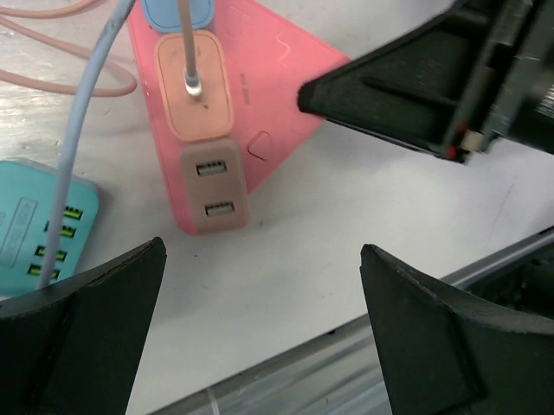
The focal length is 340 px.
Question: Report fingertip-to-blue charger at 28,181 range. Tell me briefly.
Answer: 11.4 centimetres.

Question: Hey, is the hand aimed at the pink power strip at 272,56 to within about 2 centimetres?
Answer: No

